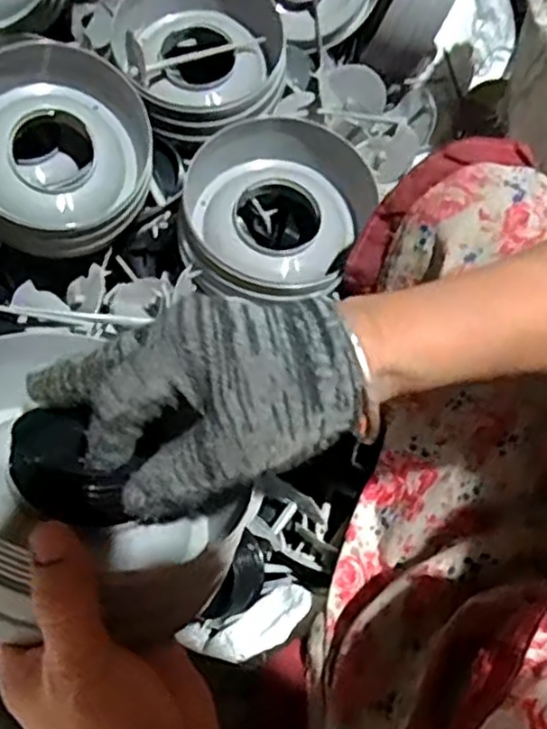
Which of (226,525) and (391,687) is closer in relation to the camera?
(226,525)

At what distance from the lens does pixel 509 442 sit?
1.558ft

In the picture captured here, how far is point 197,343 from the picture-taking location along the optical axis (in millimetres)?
272

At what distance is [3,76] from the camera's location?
0.603m

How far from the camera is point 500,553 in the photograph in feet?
1.424

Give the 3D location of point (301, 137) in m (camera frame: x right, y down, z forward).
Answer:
(0.021, -0.187, 0.630)

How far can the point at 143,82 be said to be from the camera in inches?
26.21

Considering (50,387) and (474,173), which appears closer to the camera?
(50,387)

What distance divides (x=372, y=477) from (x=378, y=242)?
16.9cm

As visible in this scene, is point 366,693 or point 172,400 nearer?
point 172,400

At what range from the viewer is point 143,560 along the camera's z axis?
316 millimetres

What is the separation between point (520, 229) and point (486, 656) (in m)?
0.289

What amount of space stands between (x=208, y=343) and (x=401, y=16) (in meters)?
0.560

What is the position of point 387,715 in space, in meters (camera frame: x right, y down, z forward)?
(0.063, 0.196, 0.388)

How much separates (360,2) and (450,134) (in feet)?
0.585

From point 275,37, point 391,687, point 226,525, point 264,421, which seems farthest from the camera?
point 275,37

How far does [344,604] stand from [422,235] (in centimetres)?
24.9

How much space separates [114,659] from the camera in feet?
0.802

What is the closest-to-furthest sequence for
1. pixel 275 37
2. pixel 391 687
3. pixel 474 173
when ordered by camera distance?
pixel 391 687 → pixel 474 173 → pixel 275 37

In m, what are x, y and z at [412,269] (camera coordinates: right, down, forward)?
(0.091, -0.061, 0.500)

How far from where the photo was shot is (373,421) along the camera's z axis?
29.9 cm

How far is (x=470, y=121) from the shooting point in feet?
2.579
